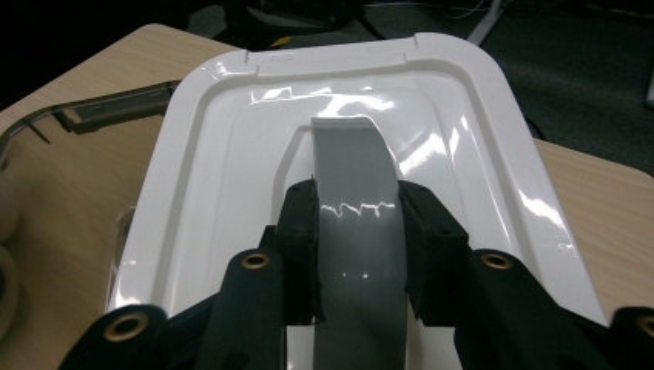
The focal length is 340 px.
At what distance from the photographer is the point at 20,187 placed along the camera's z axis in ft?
1.284

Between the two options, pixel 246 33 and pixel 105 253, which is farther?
pixel 246 33

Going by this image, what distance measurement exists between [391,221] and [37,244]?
1.354 feet

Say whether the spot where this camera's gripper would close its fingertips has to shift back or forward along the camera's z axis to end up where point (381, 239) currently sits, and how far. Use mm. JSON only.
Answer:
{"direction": "back", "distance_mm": 26}

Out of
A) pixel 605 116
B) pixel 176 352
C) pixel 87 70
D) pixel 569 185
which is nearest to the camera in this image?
pixel 176 352

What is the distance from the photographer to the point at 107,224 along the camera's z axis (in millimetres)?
357

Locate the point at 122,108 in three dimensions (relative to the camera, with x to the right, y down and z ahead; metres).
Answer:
(-0.182, -0.068, 0.298)

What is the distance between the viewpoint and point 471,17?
1.766 meters

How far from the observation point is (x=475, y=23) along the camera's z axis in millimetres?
1727

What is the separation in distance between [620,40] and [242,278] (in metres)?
2.214

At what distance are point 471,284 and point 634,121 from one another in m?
1.695

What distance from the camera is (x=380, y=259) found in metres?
0.085

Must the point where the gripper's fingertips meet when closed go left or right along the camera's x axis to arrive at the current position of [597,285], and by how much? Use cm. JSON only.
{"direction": "right", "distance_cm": 23.3}

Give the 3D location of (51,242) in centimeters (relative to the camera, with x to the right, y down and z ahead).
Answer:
(-28.7, 6.1, 34.7)

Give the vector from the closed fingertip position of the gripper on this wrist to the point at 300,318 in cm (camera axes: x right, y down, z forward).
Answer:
(-1.5, 2.5, -3.4)

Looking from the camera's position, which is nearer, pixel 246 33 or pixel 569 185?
pixel 569 185

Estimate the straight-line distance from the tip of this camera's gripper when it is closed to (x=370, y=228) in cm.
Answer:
2.6

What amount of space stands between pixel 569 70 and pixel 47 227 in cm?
186.9

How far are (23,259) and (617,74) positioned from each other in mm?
2006

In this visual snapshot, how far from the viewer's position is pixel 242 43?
1667mm

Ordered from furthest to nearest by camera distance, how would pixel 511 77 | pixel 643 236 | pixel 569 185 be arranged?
pixel 511 77, pixel 569 185, pixel 643 236

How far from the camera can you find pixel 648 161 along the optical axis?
1.165 meters

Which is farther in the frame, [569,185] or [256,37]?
[256,37]

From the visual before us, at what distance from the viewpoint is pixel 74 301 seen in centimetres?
30.9

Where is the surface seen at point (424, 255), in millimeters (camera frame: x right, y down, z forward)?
(22, 16, 75)

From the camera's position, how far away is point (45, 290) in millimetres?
316

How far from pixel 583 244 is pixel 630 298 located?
5.4 cm
